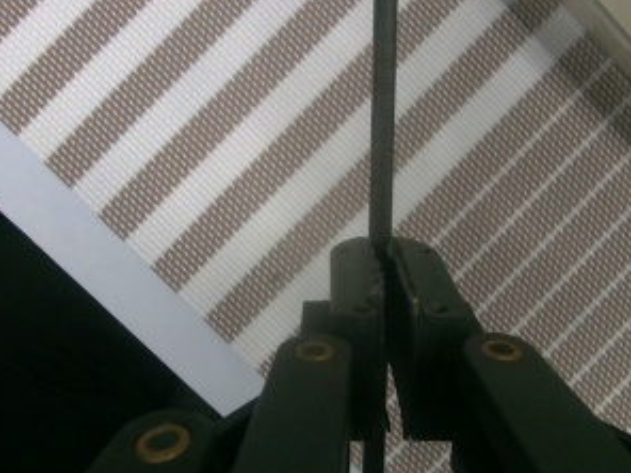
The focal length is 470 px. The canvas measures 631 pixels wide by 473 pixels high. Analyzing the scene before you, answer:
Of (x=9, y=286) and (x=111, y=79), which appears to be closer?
(x=111, y=79)

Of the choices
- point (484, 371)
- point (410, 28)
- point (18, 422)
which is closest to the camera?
point (484, 371)

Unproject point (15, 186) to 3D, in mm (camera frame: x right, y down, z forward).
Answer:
(-91, -15, 145)

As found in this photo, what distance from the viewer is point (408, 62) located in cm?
14.2

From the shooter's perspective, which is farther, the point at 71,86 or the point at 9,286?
the point at 9,286

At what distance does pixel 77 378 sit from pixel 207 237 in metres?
0.161

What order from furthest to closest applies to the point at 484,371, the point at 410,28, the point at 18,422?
the point at 18,422
the point at 410,28
the point at 484,371

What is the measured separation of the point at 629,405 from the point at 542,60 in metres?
0.115

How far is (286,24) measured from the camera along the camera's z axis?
143 mm

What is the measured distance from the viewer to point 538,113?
0.142 meters

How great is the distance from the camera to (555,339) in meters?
0.144

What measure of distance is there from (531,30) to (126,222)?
13.9cm

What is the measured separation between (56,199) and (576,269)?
0.164m

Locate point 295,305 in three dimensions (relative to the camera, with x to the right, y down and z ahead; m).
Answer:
(-0.006, 0.022, 0.144)

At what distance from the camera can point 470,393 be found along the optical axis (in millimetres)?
65

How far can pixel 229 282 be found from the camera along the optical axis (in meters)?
0.144

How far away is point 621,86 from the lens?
141 mm

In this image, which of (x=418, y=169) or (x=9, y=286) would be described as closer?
(x=418, y=169)

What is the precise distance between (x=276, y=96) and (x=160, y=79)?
0.116 ft

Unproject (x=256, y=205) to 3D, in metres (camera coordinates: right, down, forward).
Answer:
(-0.018, -0.009, 0.144)

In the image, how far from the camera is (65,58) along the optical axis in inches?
5.68

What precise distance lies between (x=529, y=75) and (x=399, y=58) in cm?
4.1

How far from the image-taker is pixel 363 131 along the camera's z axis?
0.143m
